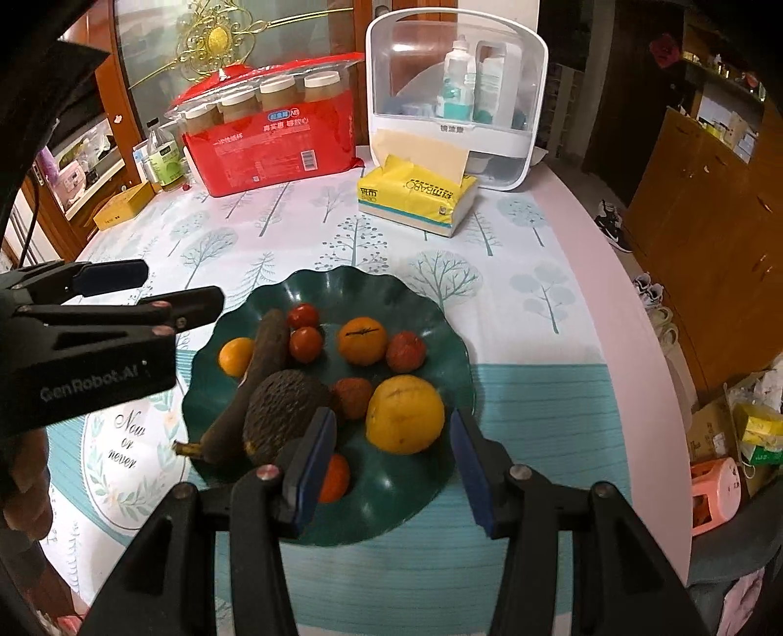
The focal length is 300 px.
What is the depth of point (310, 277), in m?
0.277
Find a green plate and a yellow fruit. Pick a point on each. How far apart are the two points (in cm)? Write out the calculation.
Green plate: pixel (390, 488), depth ≈ 18.3 cm
Yellow fruit: pixel (406, 414), depth ≈ 17.4 cm
Difference across the image ≈ 5.7 cm
Depth difference = 18.3 - 17.4 = 0.9 cm
Straight-line distance = √(difference across the image² + depth difference²) = √(5.7² + 0.9²) = 5.8 cm
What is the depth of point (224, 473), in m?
0.180
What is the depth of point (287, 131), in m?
0.358
